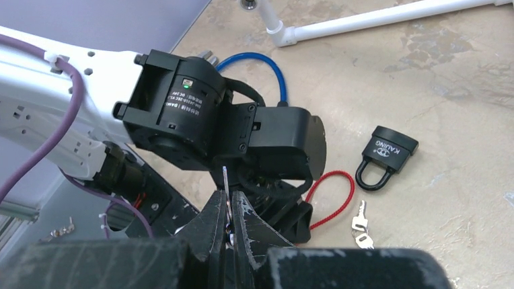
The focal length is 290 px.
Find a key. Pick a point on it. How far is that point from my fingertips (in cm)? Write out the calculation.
Where the fingertips would meet: pixel (230, 201), depth: about 14.8 cm
Key: pixel (358, 222), depth: about 38.8 cm
Ahead = object depth - fingertip depth = 38.8 - 14.8 = 24.0 cm
Right of the fingertips: about 16.8 cm
Down from the fingertips: about 7.1 cm
Distance = sqrt(ahead^2 + right^2 + down^2) = sqrt(24.0^2 + 16.8^2 + 7.1^2) = 30.1 cm
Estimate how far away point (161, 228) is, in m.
0.541
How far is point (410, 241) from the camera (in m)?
0.355
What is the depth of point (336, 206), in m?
0.415
